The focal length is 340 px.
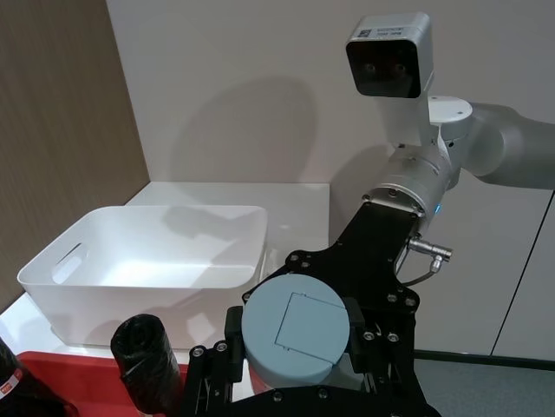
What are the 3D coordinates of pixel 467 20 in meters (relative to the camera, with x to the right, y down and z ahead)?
(0.374, -0.363, 0.670)

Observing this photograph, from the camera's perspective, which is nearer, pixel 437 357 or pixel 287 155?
pixel 287 155

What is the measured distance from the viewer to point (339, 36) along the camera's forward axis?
0.708m

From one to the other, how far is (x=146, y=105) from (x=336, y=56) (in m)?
0.460

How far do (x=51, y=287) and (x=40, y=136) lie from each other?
318 mm

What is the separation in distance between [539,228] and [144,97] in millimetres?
1042

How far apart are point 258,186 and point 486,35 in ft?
1.915

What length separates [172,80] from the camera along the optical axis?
0.790 meters

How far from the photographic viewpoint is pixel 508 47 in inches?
26.92

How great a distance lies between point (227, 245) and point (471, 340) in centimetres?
92.5

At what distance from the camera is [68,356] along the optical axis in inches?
14.22

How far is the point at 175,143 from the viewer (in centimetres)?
86.2

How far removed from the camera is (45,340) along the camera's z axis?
47.1 cm

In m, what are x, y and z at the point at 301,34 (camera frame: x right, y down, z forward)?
(0.047, -0.356, 0.714)

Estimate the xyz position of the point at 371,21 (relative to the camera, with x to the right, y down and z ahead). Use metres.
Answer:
(0.053, -0.105, 0.196)

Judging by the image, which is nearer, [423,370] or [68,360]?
[68,360]

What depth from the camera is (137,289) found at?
0.386 meters

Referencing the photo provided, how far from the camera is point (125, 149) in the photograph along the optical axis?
0.817 m

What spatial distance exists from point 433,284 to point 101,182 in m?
0.914

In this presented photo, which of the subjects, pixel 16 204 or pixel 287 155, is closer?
pixel 16 204

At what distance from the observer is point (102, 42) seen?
0.722 meters

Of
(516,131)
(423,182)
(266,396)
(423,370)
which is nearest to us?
(266,396)

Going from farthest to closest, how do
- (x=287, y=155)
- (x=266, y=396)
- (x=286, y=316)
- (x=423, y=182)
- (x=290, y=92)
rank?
(x=287, y=155)
(x=290, y=92)
(x=423, y=182)
(x=286, y=316)
(x=266, y=396)
